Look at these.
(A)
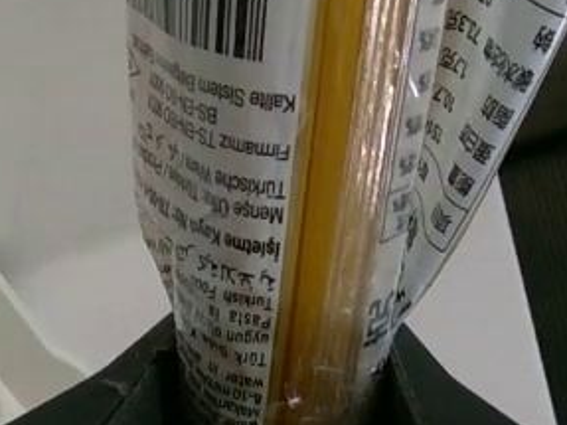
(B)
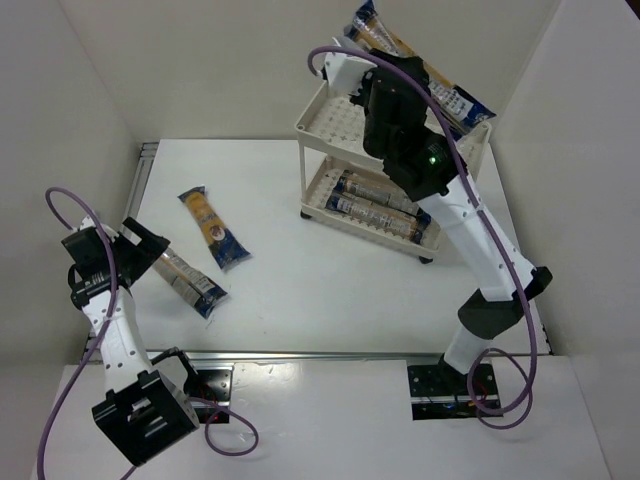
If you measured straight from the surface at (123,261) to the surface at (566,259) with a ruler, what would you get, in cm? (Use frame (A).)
That's roughly 207.0 centimetres.

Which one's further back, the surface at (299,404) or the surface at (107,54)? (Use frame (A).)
Looks like the surface at (107,54).

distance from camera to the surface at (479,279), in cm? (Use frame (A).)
Somewhere near 60.3 centimetres.

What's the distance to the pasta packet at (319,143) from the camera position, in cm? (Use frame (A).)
8.6 centimetres.

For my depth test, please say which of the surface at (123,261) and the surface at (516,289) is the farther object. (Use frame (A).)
It's the surface at (123,261).

